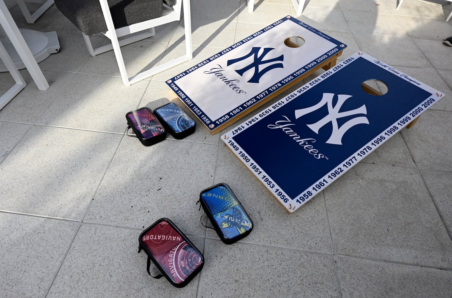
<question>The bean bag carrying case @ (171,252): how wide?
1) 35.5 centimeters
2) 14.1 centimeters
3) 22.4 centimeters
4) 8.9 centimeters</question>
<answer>3</answer>
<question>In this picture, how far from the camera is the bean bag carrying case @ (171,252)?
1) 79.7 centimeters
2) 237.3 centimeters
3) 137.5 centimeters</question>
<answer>3</answer>
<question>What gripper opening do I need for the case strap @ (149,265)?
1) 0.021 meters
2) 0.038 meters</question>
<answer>1</answer>
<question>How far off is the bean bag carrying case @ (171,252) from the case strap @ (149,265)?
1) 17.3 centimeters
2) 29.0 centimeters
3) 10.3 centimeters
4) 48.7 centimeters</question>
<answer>3</answer>
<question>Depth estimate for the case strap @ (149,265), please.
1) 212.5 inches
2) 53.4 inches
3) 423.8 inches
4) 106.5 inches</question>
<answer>2</answer>
